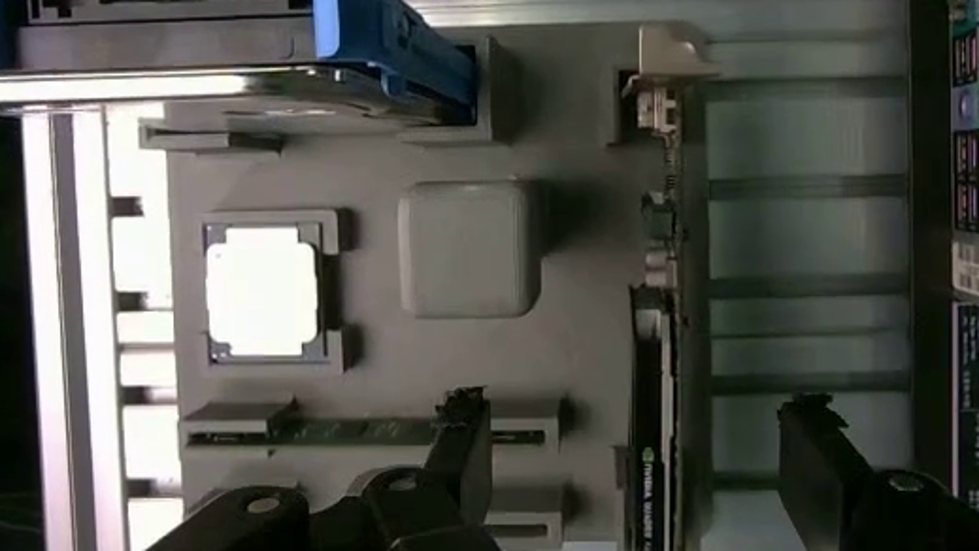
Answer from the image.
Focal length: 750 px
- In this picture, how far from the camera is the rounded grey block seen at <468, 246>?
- 0.156 m.
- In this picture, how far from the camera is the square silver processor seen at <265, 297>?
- Its depth is about 0.285 m.
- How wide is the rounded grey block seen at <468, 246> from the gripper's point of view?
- About 0.030 m.
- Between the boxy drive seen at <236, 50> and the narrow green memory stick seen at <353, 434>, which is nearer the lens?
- That would be the boxy drive.
